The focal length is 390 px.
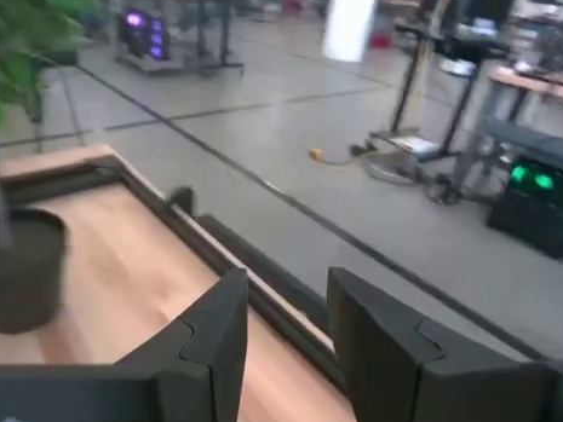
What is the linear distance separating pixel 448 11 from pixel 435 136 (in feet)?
3.727

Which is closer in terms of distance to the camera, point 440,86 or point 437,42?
point 437,42

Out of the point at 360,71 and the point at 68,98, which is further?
the point at 360,71

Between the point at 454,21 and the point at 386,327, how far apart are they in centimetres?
306.7

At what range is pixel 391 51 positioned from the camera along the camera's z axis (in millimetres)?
5906

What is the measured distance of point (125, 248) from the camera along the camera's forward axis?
542mm

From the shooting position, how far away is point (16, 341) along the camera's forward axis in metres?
0.387

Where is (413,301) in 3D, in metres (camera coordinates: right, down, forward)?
(0.601, 0.419, 1.852)

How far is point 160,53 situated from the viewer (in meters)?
4.271

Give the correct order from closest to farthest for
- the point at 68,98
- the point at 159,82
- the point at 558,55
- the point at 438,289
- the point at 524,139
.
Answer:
the point at 438,289, the point at 524,139, the point at 558,55, the point at 68,98, the point at 159,82

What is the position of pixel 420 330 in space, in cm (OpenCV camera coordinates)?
(2.4, 2.1, 7.0)

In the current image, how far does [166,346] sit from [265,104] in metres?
4.082

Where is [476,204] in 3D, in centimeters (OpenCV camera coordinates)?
(133.1, -4.0, 280.4)

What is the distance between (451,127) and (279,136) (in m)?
1.338

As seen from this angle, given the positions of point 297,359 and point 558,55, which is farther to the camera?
point 558,55

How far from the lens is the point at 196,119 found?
341.7 cm

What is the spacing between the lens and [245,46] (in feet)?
17.484

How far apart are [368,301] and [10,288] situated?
1.257 ft

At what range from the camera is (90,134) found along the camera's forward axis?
9.285ft

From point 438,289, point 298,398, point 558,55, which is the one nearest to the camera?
point 298,398

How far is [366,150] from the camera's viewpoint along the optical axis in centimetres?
330.1

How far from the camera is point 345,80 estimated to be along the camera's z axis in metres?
5.102

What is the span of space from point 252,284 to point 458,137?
10.700 ft
